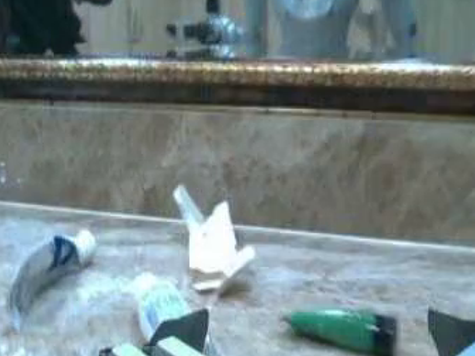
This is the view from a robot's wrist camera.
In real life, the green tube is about 94 millimetres long.
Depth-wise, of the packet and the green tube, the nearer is the green tube.
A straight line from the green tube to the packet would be 204 millimetres long.
